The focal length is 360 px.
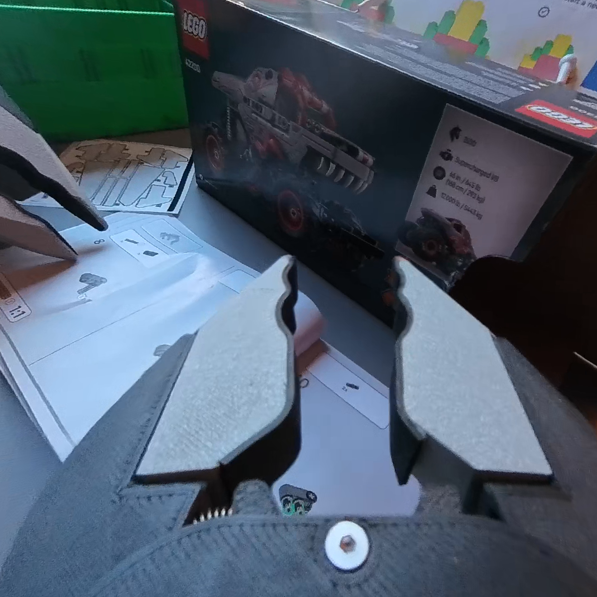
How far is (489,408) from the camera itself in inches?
2.76

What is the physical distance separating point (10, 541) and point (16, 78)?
323mm

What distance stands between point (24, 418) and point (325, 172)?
191 mm

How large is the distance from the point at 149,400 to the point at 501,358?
79 mm

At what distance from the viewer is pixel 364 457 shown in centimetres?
17.5

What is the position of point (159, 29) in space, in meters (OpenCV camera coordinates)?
(-0.115, -0.233, 0.331)

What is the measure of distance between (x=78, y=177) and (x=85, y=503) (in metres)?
0.33

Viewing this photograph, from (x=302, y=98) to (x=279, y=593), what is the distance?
21.1cm

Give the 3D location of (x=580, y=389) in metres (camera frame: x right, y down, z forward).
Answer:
(0.181, 0.058, 0.210)

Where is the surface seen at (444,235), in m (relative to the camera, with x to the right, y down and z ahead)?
(0.073, -0.032, 0.171)

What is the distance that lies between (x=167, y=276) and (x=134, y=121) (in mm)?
222

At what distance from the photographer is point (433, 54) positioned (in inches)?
7.30

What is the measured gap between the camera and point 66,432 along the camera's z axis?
0.16 meters

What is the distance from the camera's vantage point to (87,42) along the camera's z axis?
0.32 m

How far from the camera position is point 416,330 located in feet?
0.30

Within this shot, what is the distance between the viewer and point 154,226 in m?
0.29

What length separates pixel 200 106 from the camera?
0.892ft

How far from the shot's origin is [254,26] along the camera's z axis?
0.20m
